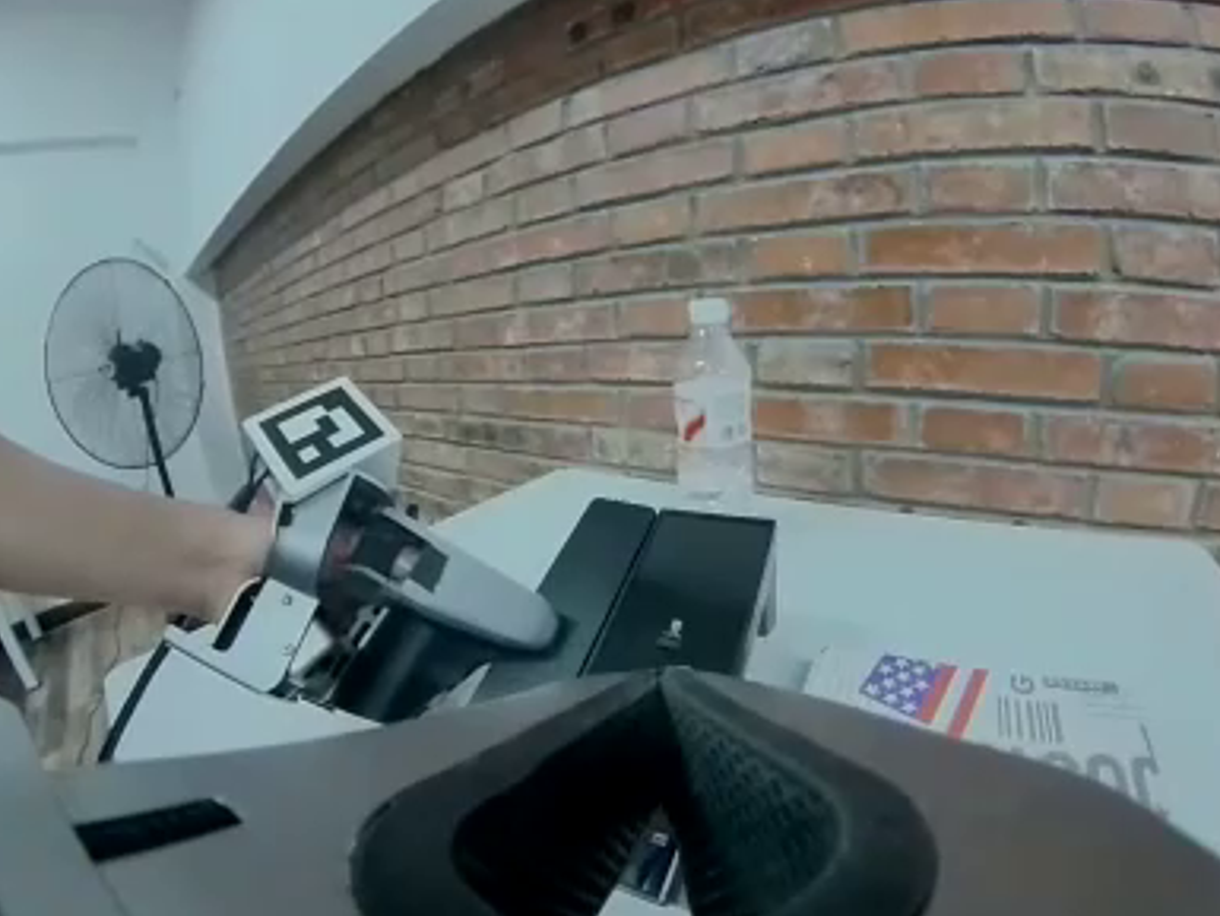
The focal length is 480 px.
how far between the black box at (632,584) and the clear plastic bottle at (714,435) Just about 17.9 cm.
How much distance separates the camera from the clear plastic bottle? About 39.7 cm.
